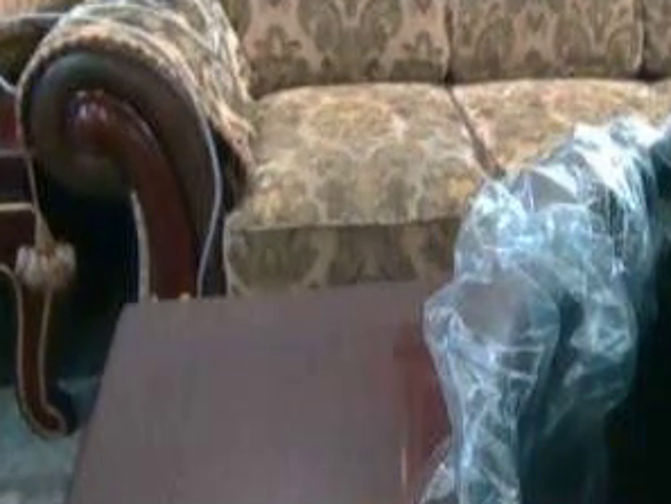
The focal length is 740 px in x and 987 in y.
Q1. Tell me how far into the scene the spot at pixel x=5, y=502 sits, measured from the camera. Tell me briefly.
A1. The camera is 1.52 metres from the spot at pixel x=5, y=502.

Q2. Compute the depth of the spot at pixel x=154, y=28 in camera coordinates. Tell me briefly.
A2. I'd say 1.43 metres.

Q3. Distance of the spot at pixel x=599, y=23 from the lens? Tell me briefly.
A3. The depth is 1.91 metres.

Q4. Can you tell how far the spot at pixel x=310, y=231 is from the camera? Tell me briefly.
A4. 1.38 metres, roughly.

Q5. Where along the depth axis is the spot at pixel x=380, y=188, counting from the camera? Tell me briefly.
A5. Somewhere near 1.42 metres.

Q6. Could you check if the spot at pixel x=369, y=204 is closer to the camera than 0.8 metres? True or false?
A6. false

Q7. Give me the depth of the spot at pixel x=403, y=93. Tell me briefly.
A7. About 1.82 metres.

